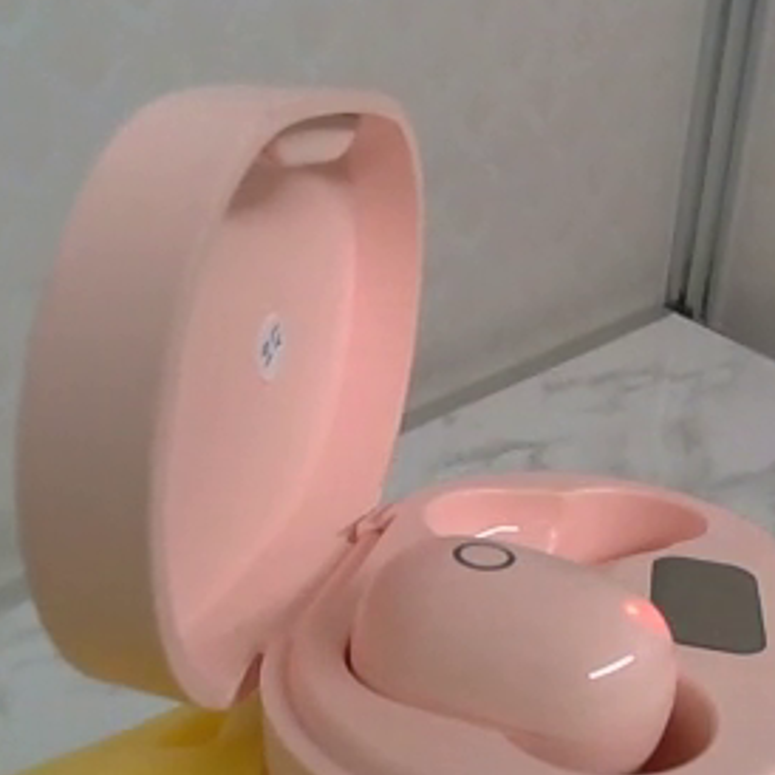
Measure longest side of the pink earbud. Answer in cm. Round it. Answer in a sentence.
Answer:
The actual length of the pink earbud is close to 2 cm.
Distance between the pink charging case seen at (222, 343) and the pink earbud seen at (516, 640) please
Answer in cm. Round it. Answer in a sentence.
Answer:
The 3D distance between the pink charging case seen at (222, 343) and the pink earbud seen at (516, 640) comes to 3 cm.
